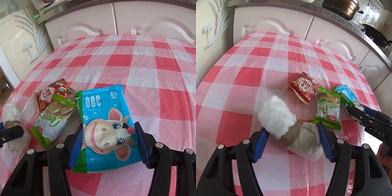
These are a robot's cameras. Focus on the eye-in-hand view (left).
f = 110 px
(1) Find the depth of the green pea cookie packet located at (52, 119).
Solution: 0.134 m.
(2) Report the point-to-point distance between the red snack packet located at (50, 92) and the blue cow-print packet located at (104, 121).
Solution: 0.126 m.
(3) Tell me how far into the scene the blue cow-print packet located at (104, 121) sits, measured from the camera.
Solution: 0.111 m.
